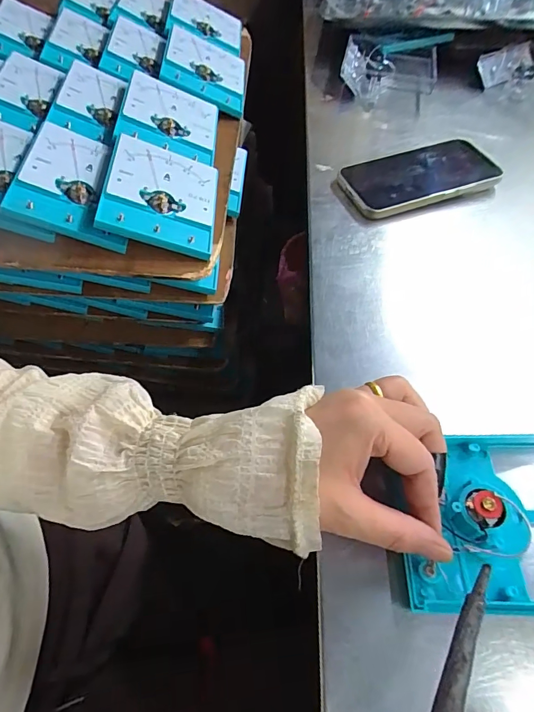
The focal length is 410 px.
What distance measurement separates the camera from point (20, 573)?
1.090ft

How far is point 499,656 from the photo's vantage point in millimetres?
208

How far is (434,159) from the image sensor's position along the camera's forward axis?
0.41 metres

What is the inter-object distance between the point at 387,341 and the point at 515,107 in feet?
1.47

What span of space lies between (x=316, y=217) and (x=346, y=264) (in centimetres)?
6.8

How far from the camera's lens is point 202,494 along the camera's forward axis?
0.675ft

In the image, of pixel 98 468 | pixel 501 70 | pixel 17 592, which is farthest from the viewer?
pixel 501 70

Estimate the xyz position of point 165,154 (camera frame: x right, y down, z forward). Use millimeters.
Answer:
(-97, -193, 391)

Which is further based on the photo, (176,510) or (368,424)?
(176,510)

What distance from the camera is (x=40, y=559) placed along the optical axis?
1.146 feet

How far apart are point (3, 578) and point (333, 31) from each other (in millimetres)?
736

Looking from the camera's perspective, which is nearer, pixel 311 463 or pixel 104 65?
pixel 311 463

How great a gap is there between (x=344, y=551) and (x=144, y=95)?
0.46 m

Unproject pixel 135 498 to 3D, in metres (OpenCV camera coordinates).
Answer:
(-0.077, 0.084, 0.240)

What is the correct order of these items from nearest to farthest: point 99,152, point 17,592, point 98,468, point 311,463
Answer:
point 311,463, point 98,468, point 17,592, point 99,152

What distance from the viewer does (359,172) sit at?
41.4cm

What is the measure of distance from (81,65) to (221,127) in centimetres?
15.9

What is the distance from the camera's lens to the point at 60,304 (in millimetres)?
416

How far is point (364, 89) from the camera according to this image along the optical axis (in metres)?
0.51

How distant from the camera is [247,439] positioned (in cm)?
20.2

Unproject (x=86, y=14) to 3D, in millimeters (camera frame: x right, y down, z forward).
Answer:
(-220, -415, 495)

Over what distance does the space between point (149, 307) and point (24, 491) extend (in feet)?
0.69
